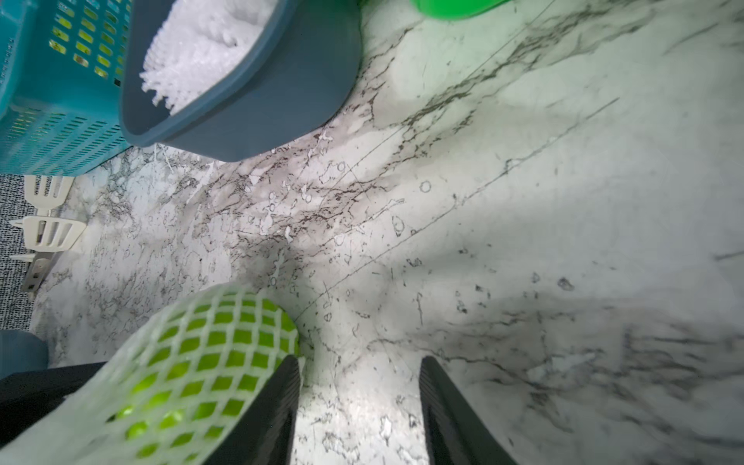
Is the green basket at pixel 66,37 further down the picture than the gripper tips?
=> no
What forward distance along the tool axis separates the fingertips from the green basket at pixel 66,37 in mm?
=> about 186 mm
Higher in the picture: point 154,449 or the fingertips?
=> the fingertips
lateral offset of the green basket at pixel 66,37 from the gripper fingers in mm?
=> 242 mm left
